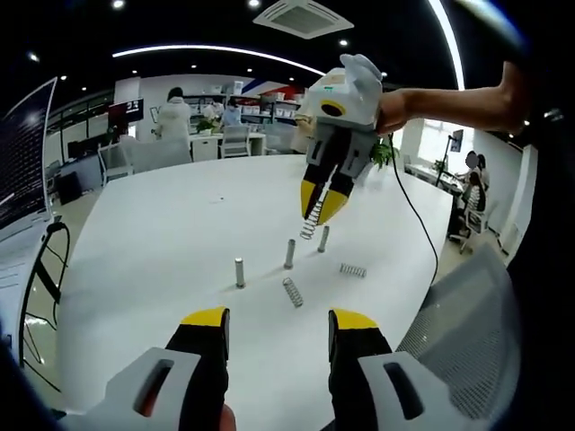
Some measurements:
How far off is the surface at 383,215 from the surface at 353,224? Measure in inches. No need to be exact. 7 in
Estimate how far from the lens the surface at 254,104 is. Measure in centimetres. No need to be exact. 480 cm
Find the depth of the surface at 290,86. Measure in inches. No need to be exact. 204 in
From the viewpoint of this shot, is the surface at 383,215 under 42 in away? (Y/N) Y
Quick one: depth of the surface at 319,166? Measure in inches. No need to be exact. 9 in
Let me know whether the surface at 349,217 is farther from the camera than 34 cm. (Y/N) Y
